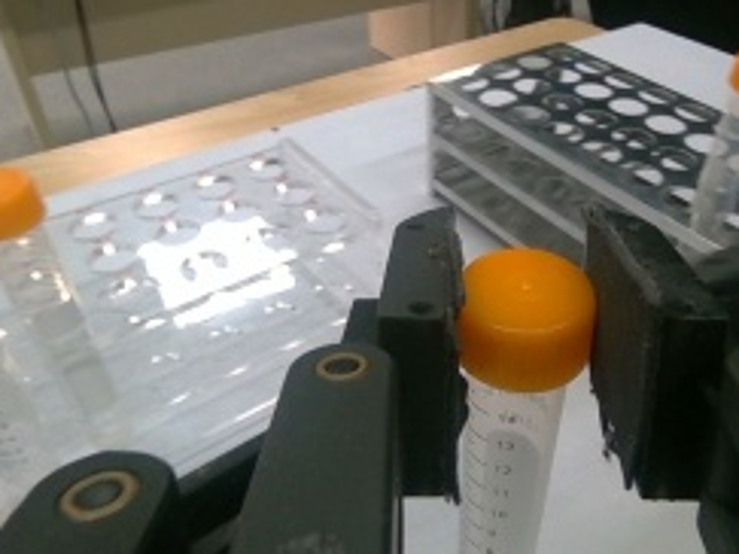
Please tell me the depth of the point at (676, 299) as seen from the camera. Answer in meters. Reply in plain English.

The point at (676, 299) sits 0.072m from the camera.

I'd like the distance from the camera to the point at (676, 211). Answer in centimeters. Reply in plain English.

The z-distance from the camera to the point at (676, 211) is 24.7cm.

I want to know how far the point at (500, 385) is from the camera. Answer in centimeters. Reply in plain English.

Relative to the camera, the point at (500, 385) sits at a depth of 9.6cm.

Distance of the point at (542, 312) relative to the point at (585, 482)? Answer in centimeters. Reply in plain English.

From the point at (585, 482) to the point at (542, 312) it is 17.6cm.

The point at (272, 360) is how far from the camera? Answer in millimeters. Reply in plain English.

The camera is separated from the point at (272, 360) by 270mm.

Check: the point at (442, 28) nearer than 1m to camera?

no

